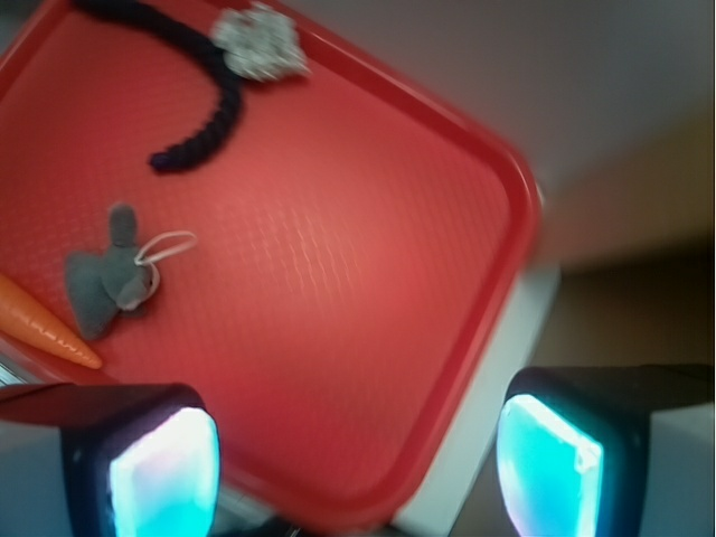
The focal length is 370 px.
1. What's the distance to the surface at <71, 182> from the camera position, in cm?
25.9
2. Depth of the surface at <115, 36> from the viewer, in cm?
27.6
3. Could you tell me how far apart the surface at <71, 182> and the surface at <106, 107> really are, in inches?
2.5
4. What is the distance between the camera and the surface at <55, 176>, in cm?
25.8
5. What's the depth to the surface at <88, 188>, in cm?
26.1
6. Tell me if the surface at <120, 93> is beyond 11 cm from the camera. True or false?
true
